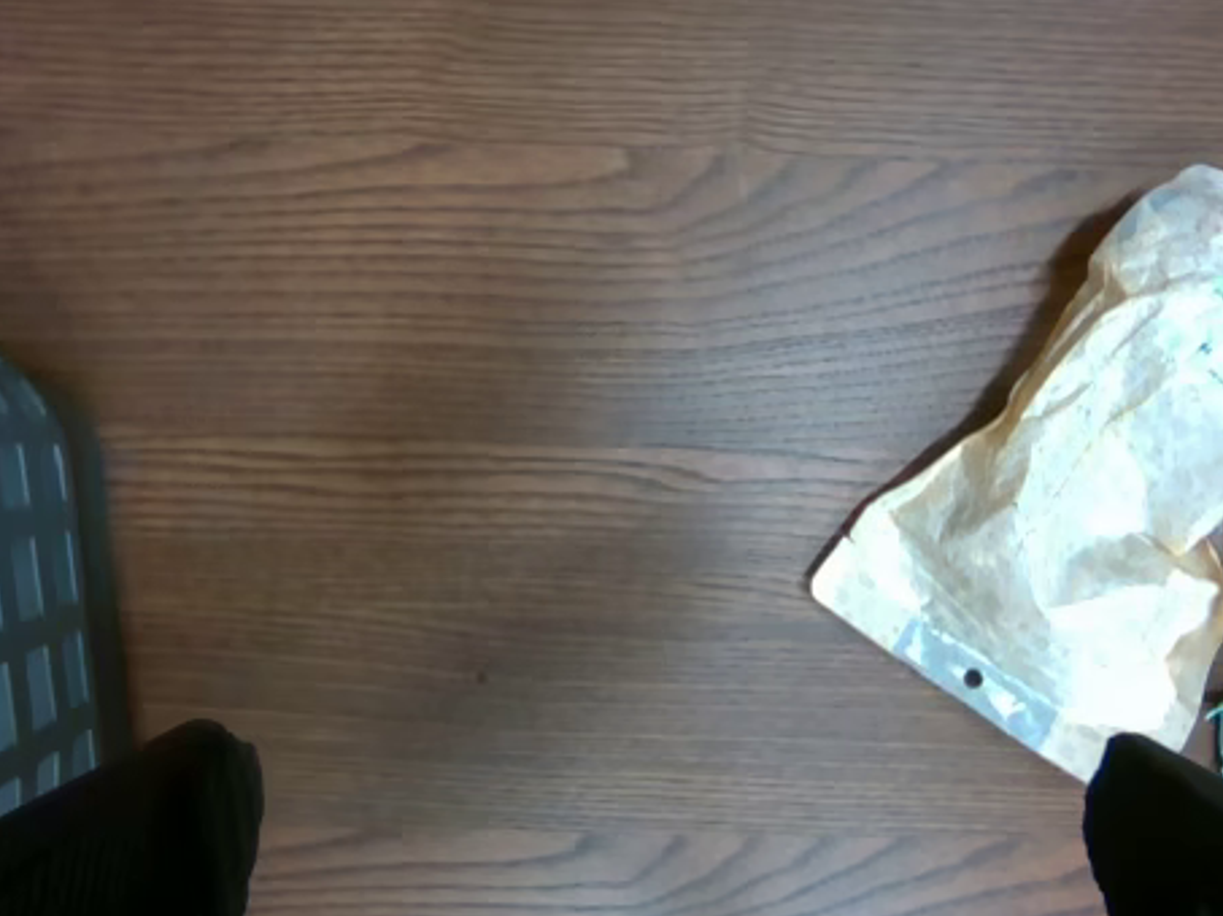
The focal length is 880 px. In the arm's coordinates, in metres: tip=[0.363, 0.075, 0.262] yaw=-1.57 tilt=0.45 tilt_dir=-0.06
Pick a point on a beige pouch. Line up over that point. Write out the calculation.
Beige pouch: at (1024, 568)
Going straight down, the gripper lands at: (642, 539)
Offset right in the image ≈ 0.144 m
Offset up in the image ≈ -0.007 m
Image right, in the arm's axes = (cos(yaw), sin(yaw)) = (cos(-1.57), sin(-1.57)) = (0.001, -1.000)
Image up, in the arm's axes = (-sin(yaw), cos(yaw)) = (1.000, 0.001)
Move = offset right × image right + offset up × image up = 0.144 × (0.001, -1.000) + (-0.007) × (1.000, 0.001) = (-0.007, -0.144) m
Target = tip + move = (0.363, 0.075) + (-0.007, -0.144) = (0.356, -0.069) m
Distance to move = √((-0.007)² + (-0.144)²) = 0.144 m
Lined up to begin with (within 0.02 m)? 0.144 ≥ 0.02, so no
